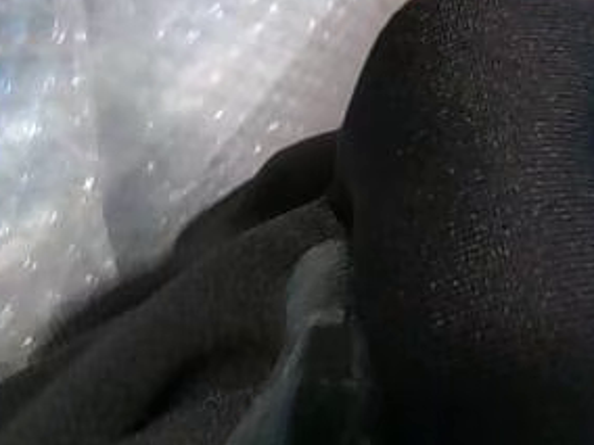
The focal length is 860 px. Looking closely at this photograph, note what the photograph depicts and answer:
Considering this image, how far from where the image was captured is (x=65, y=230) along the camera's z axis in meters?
0.21

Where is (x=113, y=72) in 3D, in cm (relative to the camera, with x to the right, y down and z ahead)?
(-4.2, -3.5, 20.5)

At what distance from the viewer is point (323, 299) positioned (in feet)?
0.27

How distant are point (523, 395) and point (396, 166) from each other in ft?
0.08

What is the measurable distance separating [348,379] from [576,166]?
2.7 cm

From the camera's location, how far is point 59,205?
202mm

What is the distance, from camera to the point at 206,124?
0.25 metres

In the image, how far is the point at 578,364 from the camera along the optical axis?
65 millimetres

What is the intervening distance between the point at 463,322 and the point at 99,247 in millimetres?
163

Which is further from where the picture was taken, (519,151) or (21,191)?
(21,191)

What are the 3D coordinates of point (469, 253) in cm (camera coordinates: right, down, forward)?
(1.4, 0.3, 7.0)

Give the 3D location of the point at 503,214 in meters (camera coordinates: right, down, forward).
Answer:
(0.017, -0.001, 0.071)

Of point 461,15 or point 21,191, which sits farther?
point 21,191

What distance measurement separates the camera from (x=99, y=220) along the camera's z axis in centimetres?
21.7

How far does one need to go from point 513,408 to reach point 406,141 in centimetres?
2.7

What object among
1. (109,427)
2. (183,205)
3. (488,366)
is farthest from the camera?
(183,205)

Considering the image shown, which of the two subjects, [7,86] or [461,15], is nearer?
[461,15]

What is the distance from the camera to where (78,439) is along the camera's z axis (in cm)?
11.3

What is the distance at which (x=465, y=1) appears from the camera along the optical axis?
0.08m

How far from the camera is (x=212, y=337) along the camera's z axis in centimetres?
11.5

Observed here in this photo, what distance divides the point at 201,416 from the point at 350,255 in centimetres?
3.8

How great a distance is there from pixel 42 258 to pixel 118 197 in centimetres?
2.9

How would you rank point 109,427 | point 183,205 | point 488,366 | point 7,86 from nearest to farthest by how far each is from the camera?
point 488,366
point 109,427
point 7,86
point 183,205
